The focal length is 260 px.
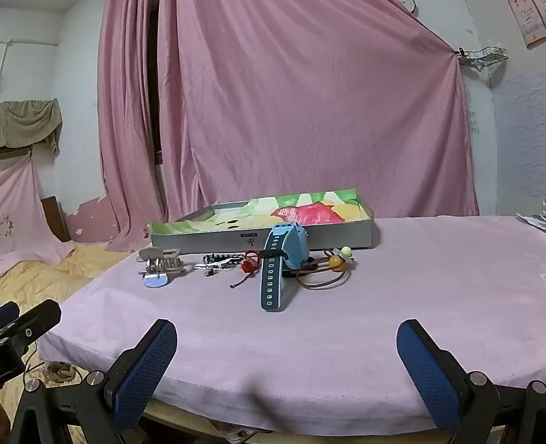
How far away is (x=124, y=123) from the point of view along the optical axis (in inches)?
55.82

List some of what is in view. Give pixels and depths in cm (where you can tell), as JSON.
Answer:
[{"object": "red charm", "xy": [249, 265], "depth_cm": 29.8}, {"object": "shallow grey tray", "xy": [338, 235], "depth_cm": 32.0}, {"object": "blue watch", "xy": [280, 258], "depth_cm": 23.2}, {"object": "beaded bracelet", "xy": [221, 259]}, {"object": "beige hair clip", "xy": [160, 267], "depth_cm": 29.3}]

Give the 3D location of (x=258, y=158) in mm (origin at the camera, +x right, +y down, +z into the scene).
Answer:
(-67, -295, 1190)

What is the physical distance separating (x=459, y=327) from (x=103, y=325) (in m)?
0.316

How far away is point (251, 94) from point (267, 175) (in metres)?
0.417

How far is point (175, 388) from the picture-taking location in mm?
140

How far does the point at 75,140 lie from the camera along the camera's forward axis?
170.4 cm

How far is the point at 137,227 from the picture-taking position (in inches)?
67.28

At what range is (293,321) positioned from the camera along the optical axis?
0.196 m

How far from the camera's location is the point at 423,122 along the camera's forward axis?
100.2 cm

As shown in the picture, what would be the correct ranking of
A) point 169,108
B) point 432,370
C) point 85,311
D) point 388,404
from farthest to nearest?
point 169,108 > point 85,311 > point 388,404 > point 432,370

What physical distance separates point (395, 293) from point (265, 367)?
13.5 cm

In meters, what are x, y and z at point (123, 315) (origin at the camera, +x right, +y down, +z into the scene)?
(-0.154, 0.091, 0.222)

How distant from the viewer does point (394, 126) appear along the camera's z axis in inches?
41.24

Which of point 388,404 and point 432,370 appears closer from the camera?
point 432,370

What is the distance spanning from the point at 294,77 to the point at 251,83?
0.696ft

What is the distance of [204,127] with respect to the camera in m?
1.186

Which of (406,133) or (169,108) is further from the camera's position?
(169,108)
